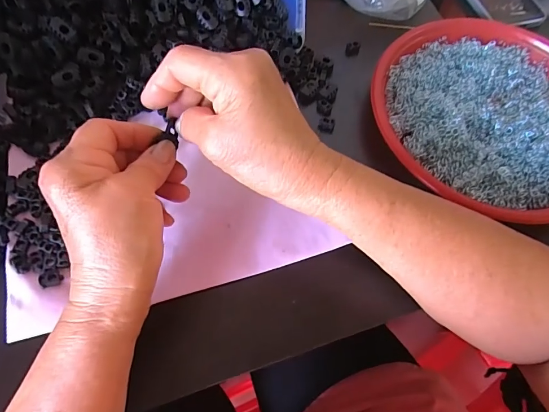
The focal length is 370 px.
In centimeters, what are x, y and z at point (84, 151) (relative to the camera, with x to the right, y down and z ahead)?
(-11.2, -3.2, 22.8)

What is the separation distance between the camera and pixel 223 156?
0.723 feet

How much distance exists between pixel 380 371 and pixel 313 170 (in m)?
0.308

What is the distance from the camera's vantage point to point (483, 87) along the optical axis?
0.363 meters

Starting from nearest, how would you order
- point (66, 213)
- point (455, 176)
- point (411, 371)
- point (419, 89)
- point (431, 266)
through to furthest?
point (66, 213) → point (431, 266) → point (455, 176) → point (419, 89) → point (411, 371)

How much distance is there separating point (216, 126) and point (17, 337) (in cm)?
21.0

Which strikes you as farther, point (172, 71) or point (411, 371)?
point (411, 371)

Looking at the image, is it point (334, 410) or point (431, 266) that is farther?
point (334, 410)

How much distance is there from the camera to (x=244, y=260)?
0.989 ft

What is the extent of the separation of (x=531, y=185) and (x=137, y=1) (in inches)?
15.46

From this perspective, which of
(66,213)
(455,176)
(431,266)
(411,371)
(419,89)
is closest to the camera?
(66,213)

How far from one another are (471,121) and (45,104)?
1.272ft

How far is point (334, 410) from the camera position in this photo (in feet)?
1.240

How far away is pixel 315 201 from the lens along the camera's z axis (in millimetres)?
231

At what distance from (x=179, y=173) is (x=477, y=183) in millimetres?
250

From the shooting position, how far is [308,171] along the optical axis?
0.732 ft

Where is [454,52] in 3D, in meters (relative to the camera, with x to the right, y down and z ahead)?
(0.192, -0.163, 0.386)

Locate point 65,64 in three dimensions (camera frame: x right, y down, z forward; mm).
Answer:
(-183, -125, 338)

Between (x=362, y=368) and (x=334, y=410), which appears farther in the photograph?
(x=362, y=368)

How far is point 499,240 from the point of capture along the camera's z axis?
238 mm

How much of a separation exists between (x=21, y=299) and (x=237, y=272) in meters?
0.155

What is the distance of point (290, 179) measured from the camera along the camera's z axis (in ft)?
0.732

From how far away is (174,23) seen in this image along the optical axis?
0.362 metres
